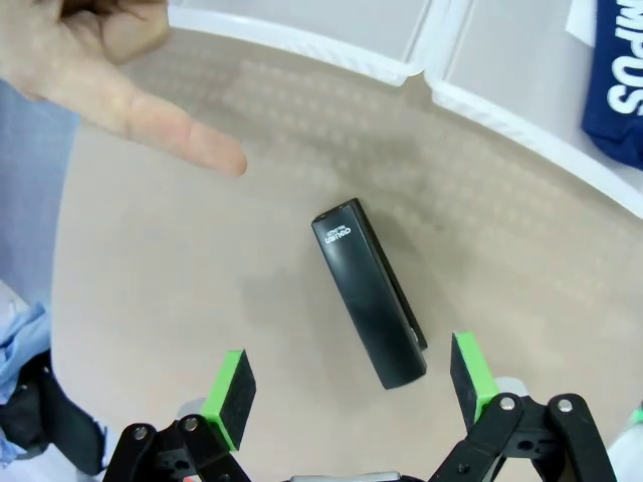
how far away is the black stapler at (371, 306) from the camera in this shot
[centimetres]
I'd say 21 cm.
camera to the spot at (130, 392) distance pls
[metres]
Roughly 0.32 m.
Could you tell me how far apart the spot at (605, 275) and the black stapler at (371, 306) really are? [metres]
Somewhere around 0.19 m.
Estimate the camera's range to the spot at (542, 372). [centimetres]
Roughly 24 cm from the viewpoint.
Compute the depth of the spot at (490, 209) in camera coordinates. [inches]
9 in or so.
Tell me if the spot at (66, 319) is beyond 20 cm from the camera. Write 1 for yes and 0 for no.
1
